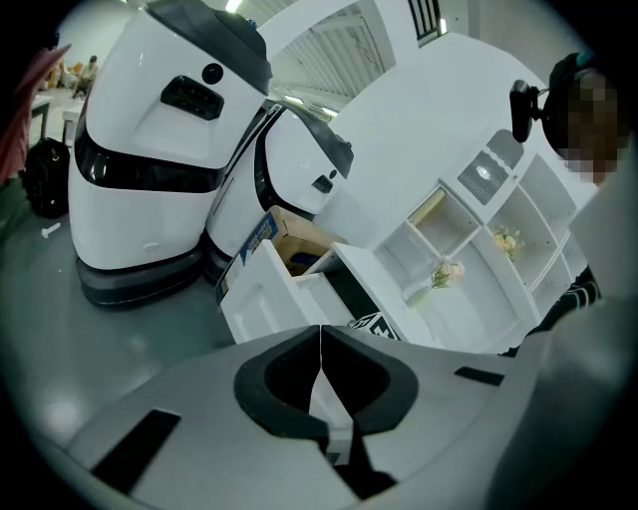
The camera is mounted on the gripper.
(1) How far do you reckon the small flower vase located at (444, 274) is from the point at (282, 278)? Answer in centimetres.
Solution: about 67.0 cm
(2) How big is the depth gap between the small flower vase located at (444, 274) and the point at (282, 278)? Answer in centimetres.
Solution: about 32.8 cm
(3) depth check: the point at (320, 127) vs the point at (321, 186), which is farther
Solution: the point at (321, 186)
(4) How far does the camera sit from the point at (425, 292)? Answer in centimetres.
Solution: about 59.9 cm
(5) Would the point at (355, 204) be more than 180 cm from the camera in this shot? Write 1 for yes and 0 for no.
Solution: 0
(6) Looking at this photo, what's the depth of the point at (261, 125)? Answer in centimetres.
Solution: about 58.6 cm
